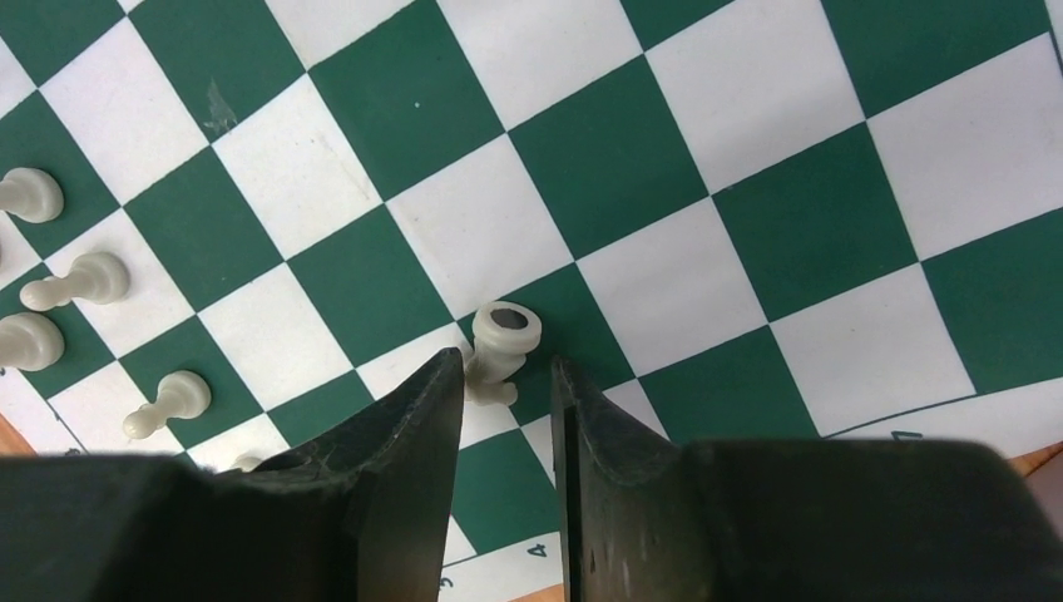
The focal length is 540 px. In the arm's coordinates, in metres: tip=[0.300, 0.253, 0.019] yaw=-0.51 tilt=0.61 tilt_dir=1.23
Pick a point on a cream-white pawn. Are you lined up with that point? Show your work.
Cream-white pawn: pixel (31, 195)
Where the gripper would land, going straight down: (504, 363)
Error right in the picture ≈ -0.137 m
Error up in the picture ≈ 0.046 m
Picture right, in the arm's axes = (cos(yaw), sin(yaw)) = (cos(-0.51), sin(-0.51)) = (0.873, -0.488)
Picture up, in the arm's axes = (-sin(yaw), cos(yaw)) = (0.488, 0.873)
Move = error right · picture right + error up · picture up = -0.137 · (0.873, -0.488) + 0.046 · (0.488, 0.873) = (-0.097, 0.107) m
New position = tip + move = (0.300, 0.253) + (-0.097, 0.107) = (0.203, 0.360) m
Distance to move = √((-0.097)² + 0.107²) = 0.144 m
Lined up (within 0.02 m)? 0.144 ≥ 0.02, so no
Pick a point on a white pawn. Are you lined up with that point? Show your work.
White pawn: pixel (182, 400)
Where the gripper would land, going straight down: (504, 363)
Error right in the picture ≈ -0.103 m
Error up in the picture ≈ -0.017 m
Picture right, in the arm's axes = (cos(yaw), sin(yaw)) = (cos(-0.51), sin(-0.51)) = (0.873, -0.488)
Picture up, in the arm's axes = (-sin(yaw), cos(yaw)) = (0.488, 0.873)
Move = error right · picture right + error up · picture up = -0.103 · (0.873, -0.488) + (-0.017) · (0.488, 0.873) = (-0.098, 0.035) m
New position = tip + move = (0.300, 0.253) + (-0.098, 0.035) = (0.202, 0.288) m
Distance to move = √((-0.098)² + 0.035²) = 0.104 m
Lined up (within 0.02 m)? 0.104 ≥ 0.02, so no
